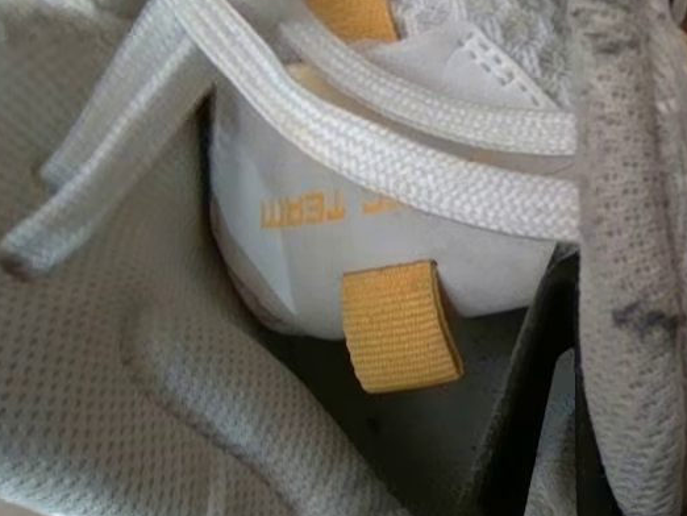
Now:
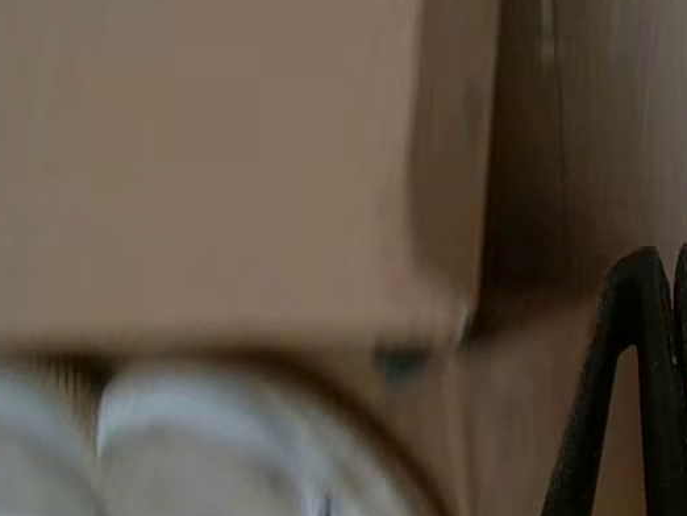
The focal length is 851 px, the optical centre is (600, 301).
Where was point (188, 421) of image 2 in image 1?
out of view
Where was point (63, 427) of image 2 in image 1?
out of view
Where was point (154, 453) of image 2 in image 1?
out of view
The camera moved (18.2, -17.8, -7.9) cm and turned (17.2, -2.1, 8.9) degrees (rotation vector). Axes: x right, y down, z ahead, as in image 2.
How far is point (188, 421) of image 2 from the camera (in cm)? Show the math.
In image 1: out of view, so can't triangulate
Estimated depth ≈ 27.3 cm
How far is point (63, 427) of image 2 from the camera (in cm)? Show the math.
In image 1: out of view, so can't triangulate
Estimated depth ≈ 31.6 cm
